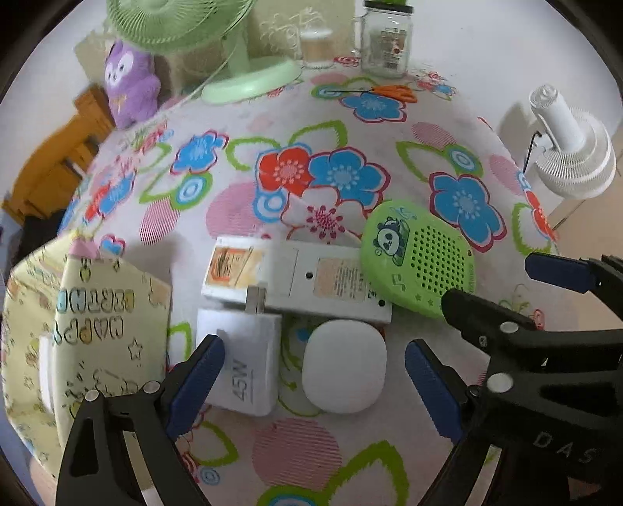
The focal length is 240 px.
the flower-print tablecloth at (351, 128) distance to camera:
22.1 centimetres
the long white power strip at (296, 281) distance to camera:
14.1 centimetres
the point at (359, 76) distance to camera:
28.1 centimetres
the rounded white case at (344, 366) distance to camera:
12.4 centimetres
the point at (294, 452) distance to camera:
12.0 centimetres
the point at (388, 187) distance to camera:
18.7 centimetres
